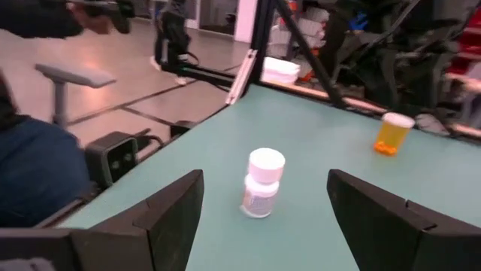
**How far away does the orange bottle @ (392, 134) sit from the point where this was shot in inches?**
16.1

**What's the camera's distance to the Excedrin bottle @ (263, 183) in inches?**
9.3

**In the gripper's frame of reference, is the Excedrin bottle @ (263, 183) up or down from the jaws' axis, and how much in inches? Positive means down.**
+2.7

